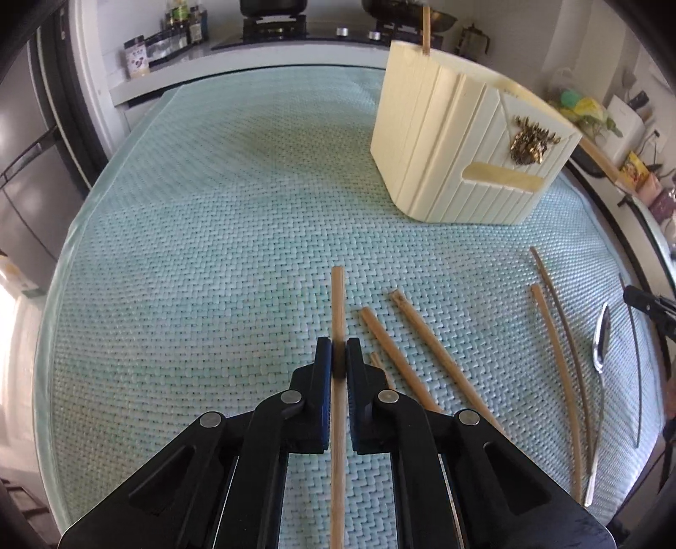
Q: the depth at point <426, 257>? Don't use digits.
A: One hundred eighty-three millimetres
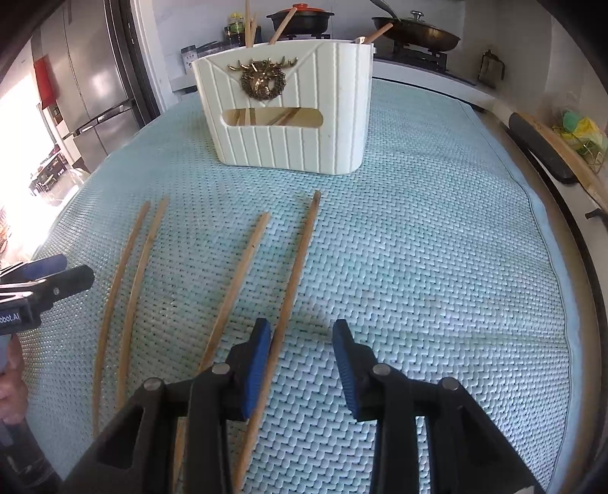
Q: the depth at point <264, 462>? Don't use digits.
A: Eighty-eight millimetres
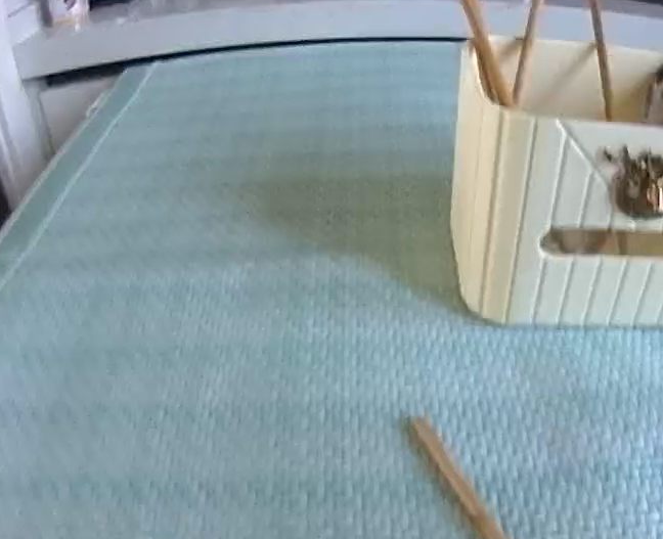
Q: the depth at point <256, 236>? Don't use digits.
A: Four hundred thirteen millimetres
